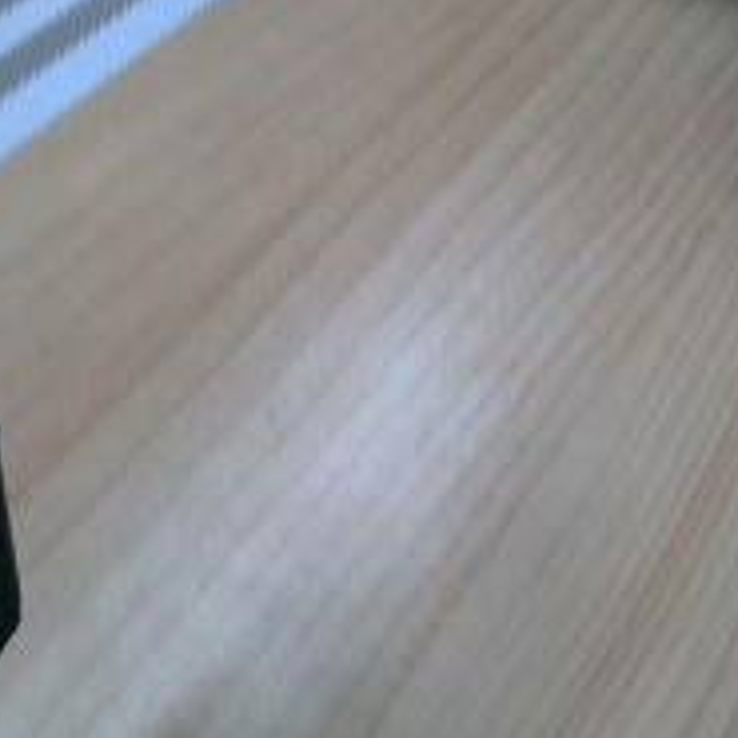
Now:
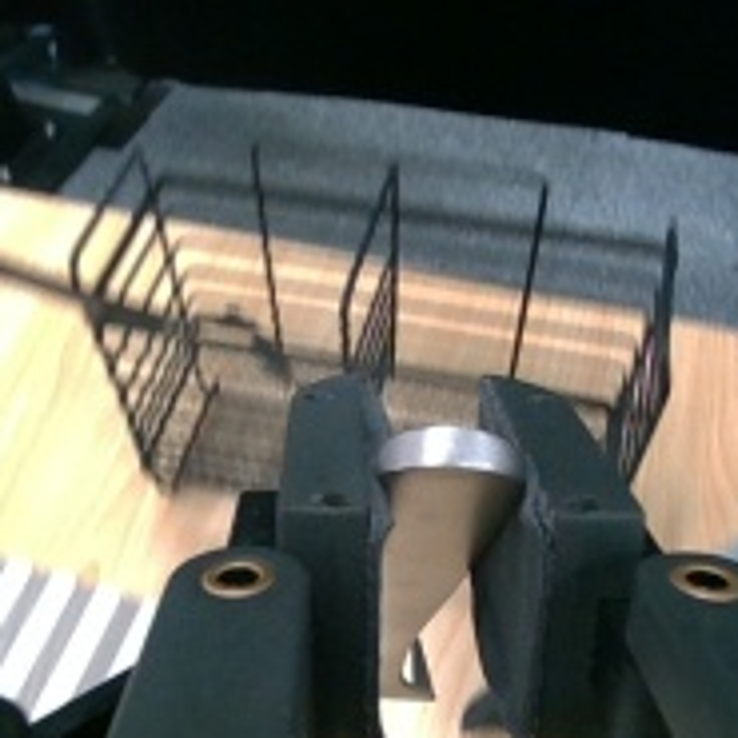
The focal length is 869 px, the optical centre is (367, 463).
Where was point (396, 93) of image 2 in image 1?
out of view
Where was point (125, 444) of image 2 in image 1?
out of view
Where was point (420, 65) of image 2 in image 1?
out of view
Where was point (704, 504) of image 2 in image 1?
out of view
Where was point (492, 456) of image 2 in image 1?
moved
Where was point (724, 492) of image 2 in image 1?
out of view
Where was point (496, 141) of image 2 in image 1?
out of view
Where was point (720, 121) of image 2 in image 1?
out of view
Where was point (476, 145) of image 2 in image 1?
out of view
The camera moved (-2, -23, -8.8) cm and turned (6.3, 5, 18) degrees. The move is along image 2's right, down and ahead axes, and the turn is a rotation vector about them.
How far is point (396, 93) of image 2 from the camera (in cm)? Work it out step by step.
In image 1: out of view, so can't triangulate
Estimated depth ≈ 106.2 cm
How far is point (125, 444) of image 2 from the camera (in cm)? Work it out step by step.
In image 1: out of view, so can't triangulate
Estimated depth ≈ 42.8 cm
